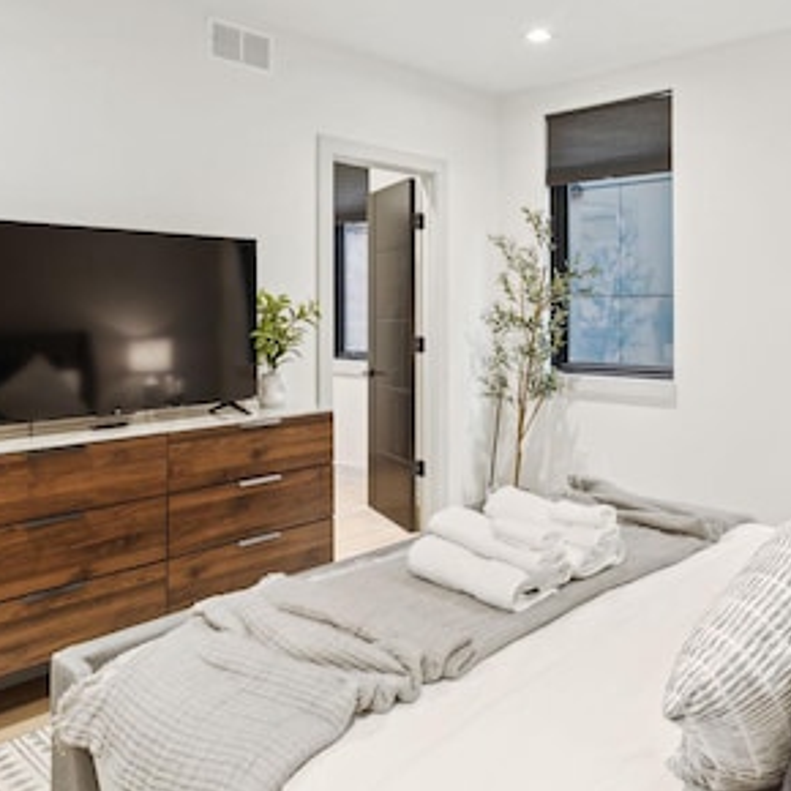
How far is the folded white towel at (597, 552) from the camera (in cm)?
206.1
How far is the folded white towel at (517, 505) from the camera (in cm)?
220.9
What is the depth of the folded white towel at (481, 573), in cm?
189.6
